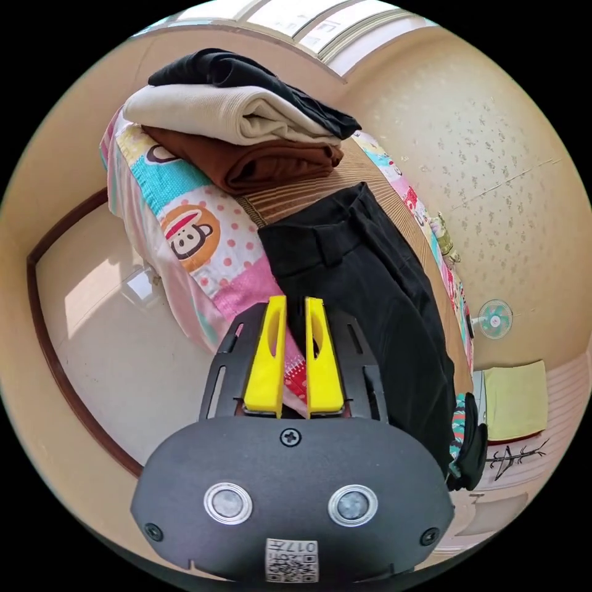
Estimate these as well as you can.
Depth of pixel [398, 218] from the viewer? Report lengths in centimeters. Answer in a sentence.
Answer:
I'd say 54.3 cm.
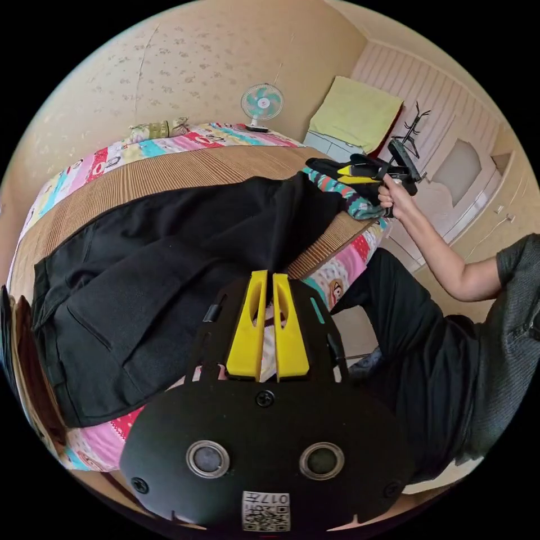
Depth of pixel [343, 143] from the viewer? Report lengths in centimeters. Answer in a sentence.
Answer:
I'd say 132.5 cm.
